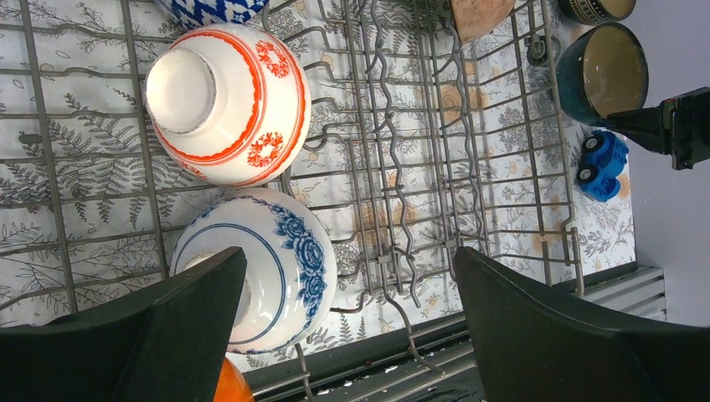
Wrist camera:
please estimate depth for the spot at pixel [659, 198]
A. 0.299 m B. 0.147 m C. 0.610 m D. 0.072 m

C.

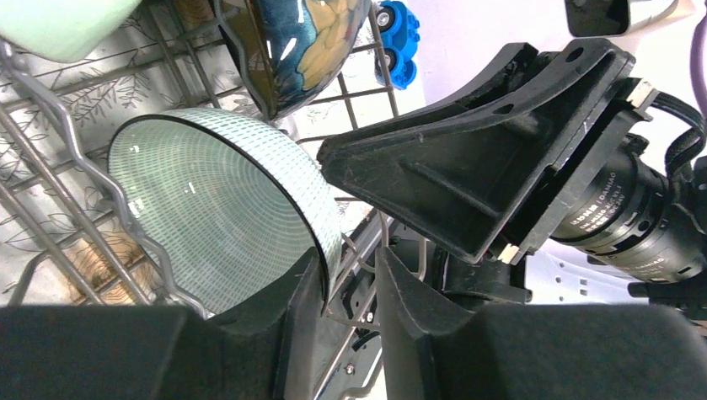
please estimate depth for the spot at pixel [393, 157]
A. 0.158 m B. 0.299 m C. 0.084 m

A.

